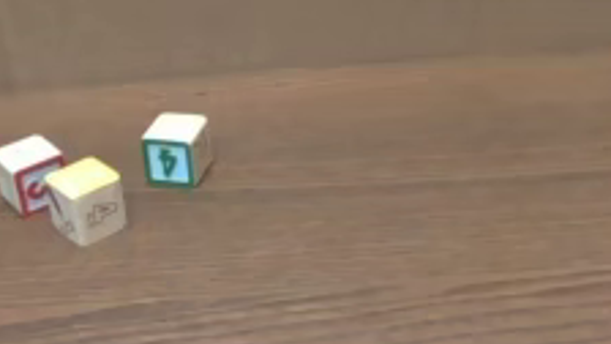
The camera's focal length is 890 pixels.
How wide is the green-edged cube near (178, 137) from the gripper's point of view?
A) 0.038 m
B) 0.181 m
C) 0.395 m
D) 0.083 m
A

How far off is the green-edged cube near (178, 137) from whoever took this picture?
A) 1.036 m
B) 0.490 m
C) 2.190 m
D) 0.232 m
B

